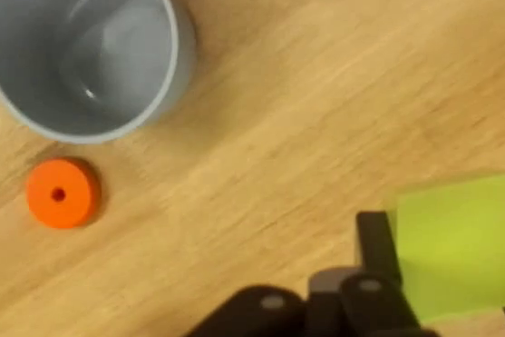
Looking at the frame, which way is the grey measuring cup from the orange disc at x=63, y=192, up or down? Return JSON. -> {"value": "up"}
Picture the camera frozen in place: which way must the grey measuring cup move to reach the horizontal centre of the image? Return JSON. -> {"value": "right"}
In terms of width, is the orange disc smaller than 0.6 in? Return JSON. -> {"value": false}
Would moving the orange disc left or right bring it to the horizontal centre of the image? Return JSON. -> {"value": "right"}
